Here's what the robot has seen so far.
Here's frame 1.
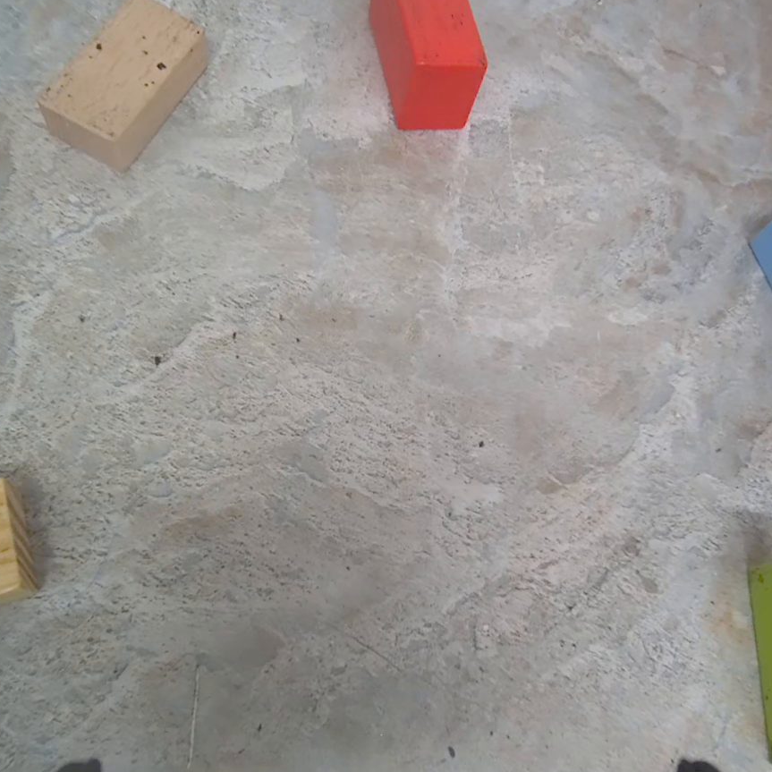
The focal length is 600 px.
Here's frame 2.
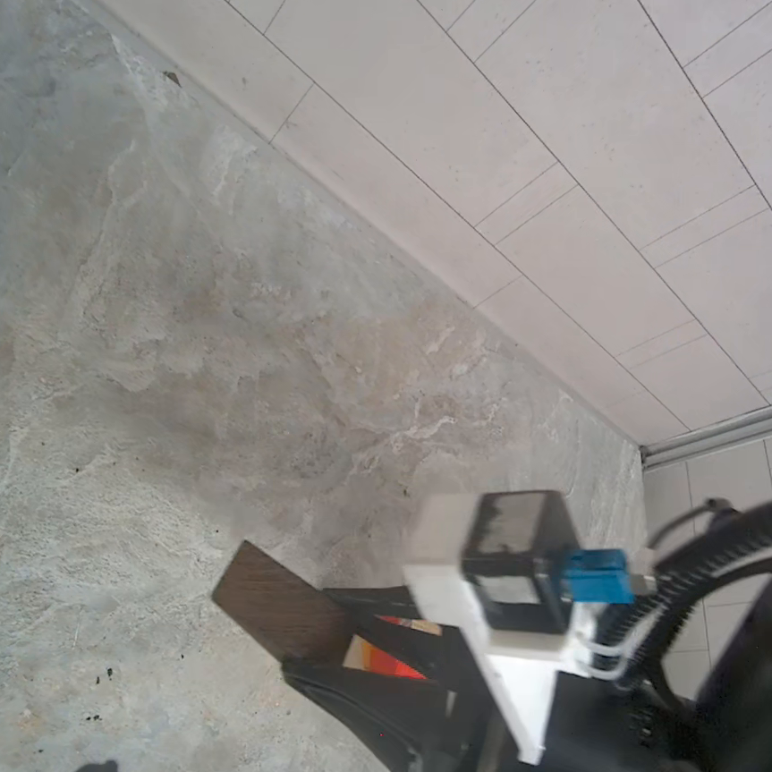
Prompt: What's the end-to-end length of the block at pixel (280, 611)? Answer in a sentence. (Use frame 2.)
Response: The longest measurement of the block at pixel (280, 611) is around 63 mm.

